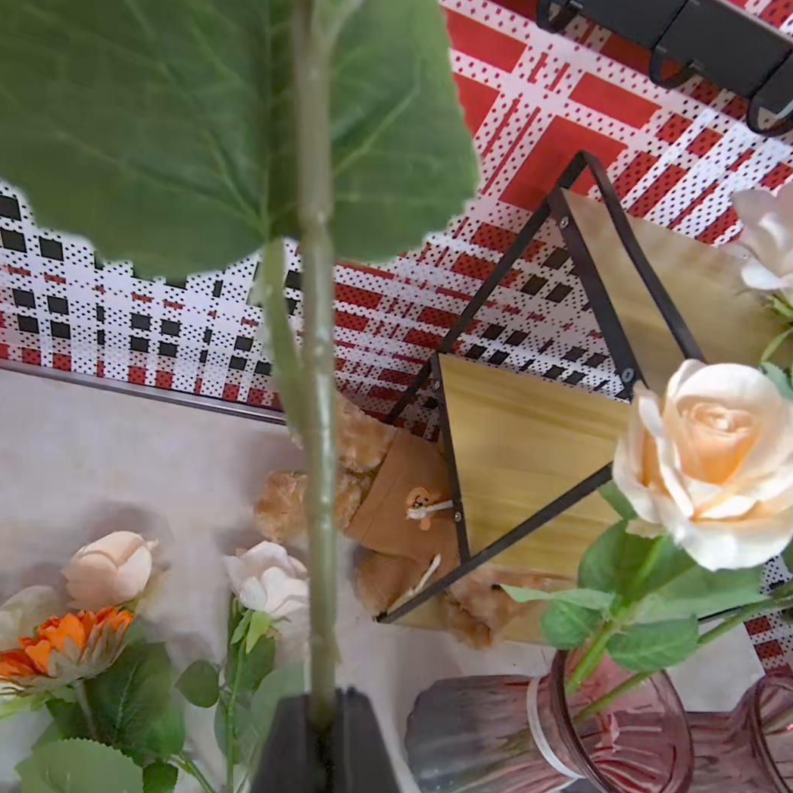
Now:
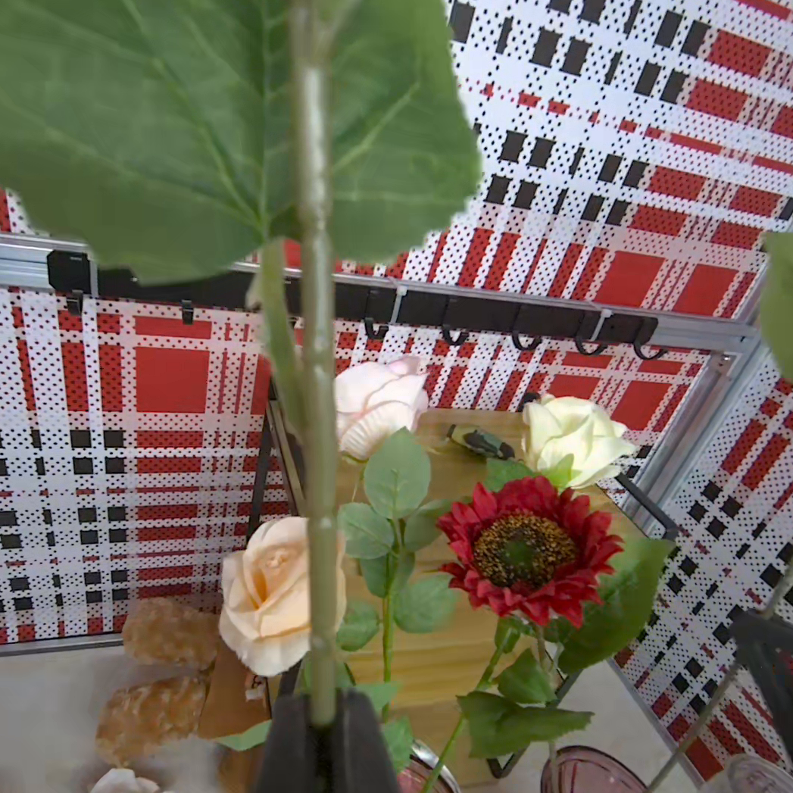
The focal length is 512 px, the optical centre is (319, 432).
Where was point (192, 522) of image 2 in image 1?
[367, 313]
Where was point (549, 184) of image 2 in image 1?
out of view
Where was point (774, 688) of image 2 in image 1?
out of view
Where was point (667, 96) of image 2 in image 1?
out of view
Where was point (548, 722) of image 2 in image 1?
out of view
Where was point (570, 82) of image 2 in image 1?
out of view
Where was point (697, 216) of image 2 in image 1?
out of view
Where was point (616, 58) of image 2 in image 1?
out of view
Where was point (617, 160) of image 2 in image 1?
out of view
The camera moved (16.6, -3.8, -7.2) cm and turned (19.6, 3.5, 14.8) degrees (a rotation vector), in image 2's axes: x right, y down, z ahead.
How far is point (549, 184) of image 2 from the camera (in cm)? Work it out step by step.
Match in image 1: out of view, so can't triangulate
Estimated depth: about 48.1 cm
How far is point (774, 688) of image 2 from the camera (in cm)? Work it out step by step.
Match in image 1: out of view, so can't triangulate
Estimated depth: about 27.3 cm
